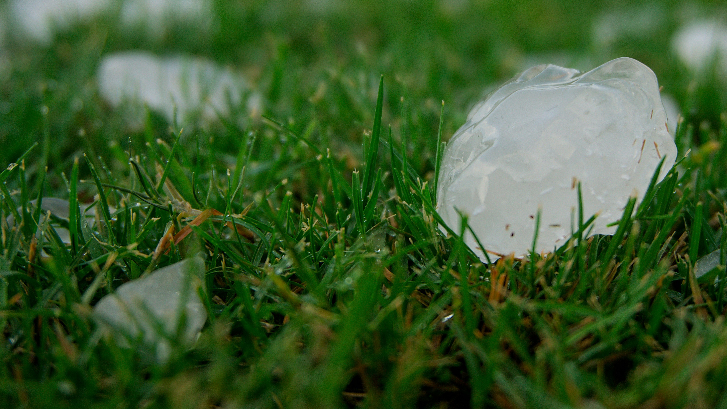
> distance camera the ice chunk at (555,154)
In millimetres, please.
200 mm.
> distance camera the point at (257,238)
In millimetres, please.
225 mm.
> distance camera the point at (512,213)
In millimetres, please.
201 mm.
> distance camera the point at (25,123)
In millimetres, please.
276 mm.
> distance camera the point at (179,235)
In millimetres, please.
213 mm.
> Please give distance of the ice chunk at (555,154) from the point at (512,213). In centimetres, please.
1.7 cm.
